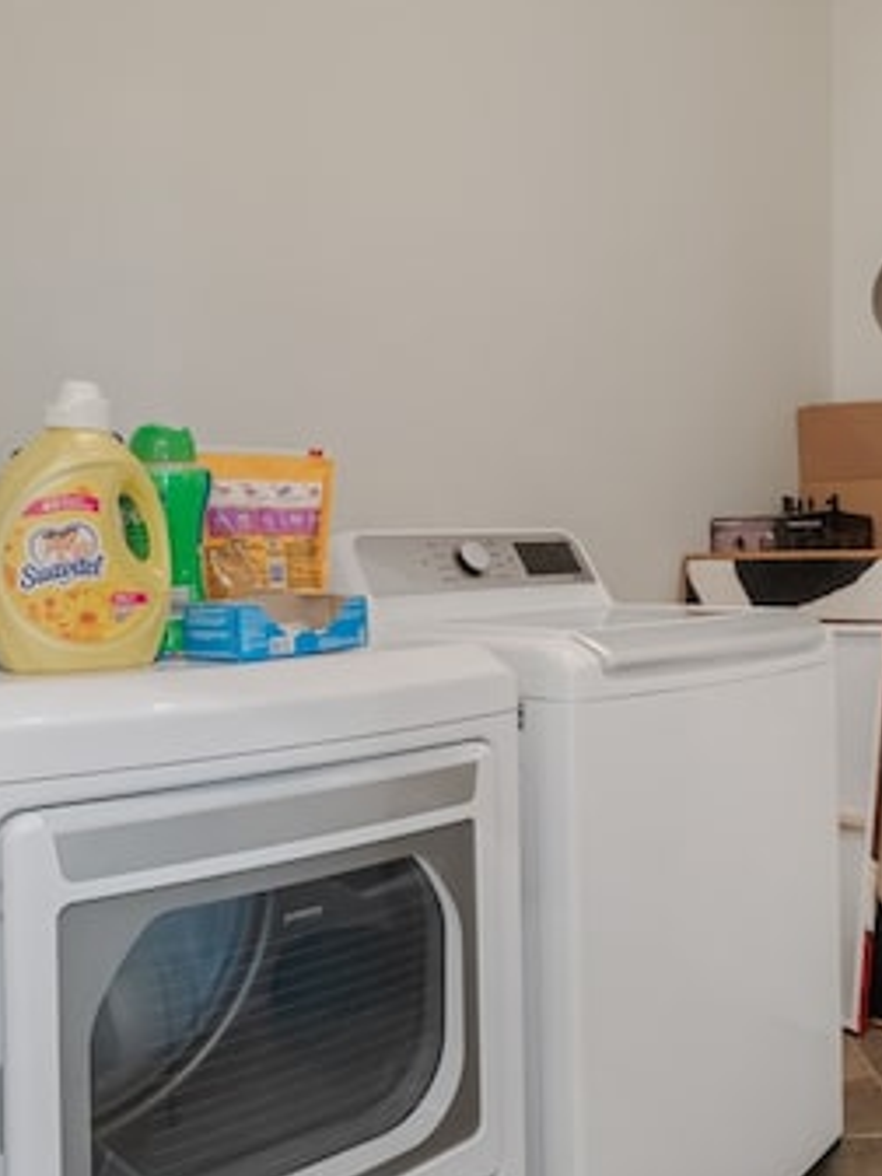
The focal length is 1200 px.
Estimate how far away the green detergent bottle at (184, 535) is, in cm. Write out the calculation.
Edge pixels: (143, 424), (179, 650)
Actual size ≈ 28.7 cm
Apparent size = √((179 − 143)² + (650 − 424)²) = 229 px
Distance = focal length × actual size ÷ apparent size = 1200 × 28.7 ÷ 229 = 150.4 cm
